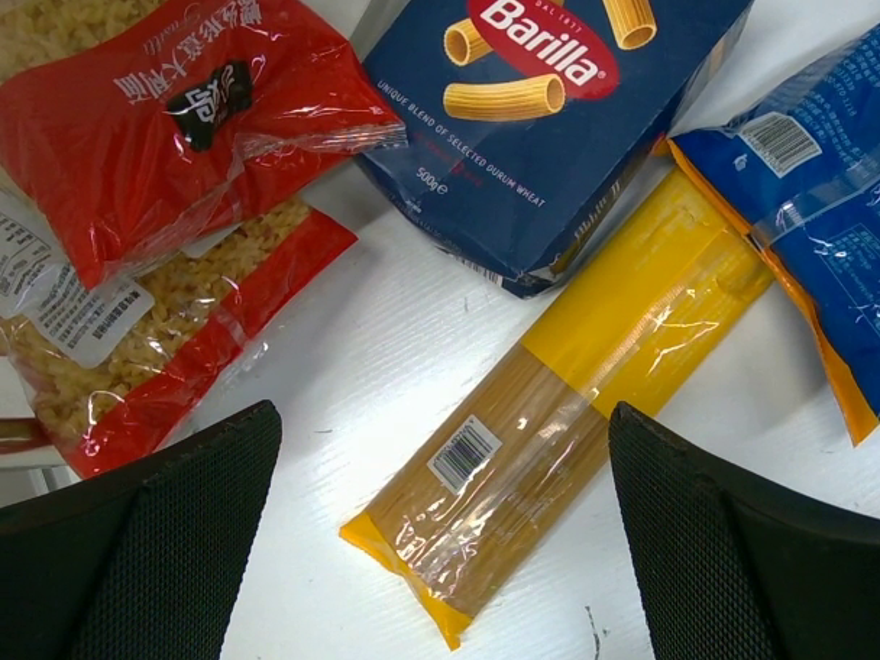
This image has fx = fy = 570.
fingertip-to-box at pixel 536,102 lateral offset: 4.0 centimetres right
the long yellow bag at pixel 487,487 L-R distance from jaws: 1.8 centimetres right
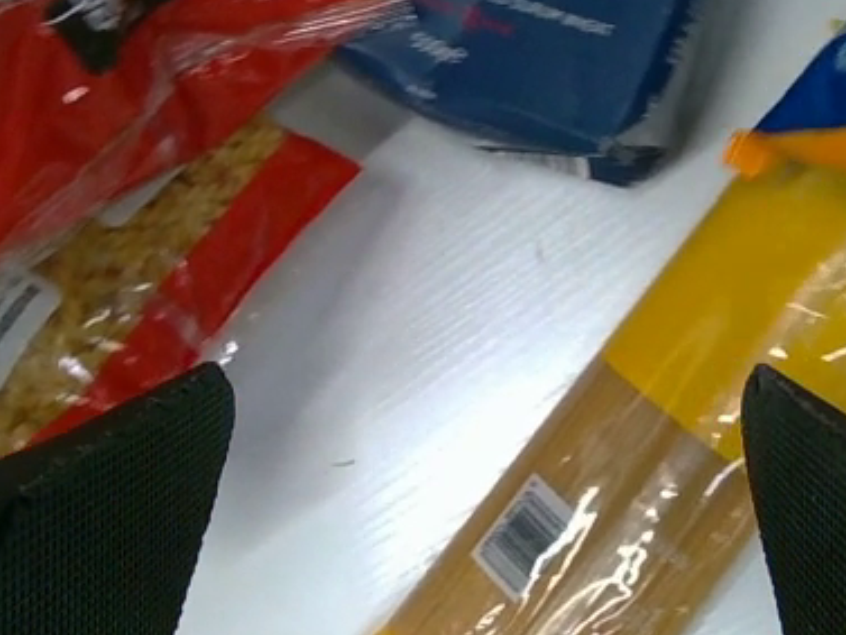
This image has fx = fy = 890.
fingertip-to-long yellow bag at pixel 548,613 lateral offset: 1.7 centimetres right
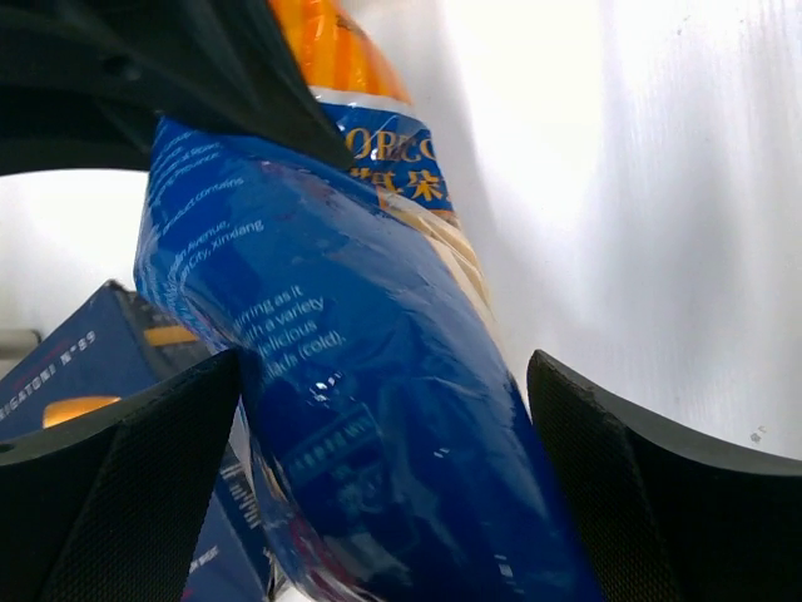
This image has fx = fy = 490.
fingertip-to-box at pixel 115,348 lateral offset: 15.5 centimetres left
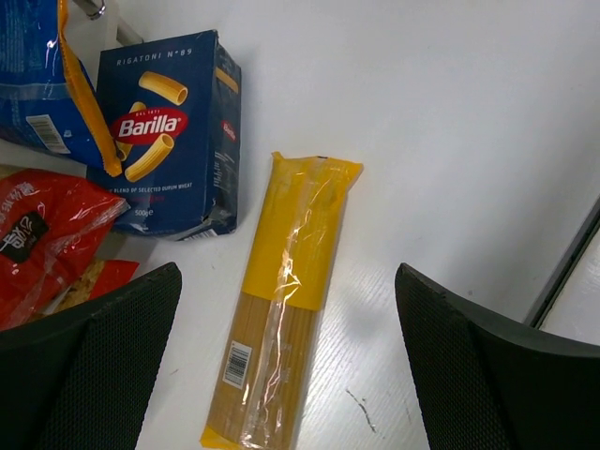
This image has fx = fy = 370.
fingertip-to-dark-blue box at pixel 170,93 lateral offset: 12.4 centimetres left
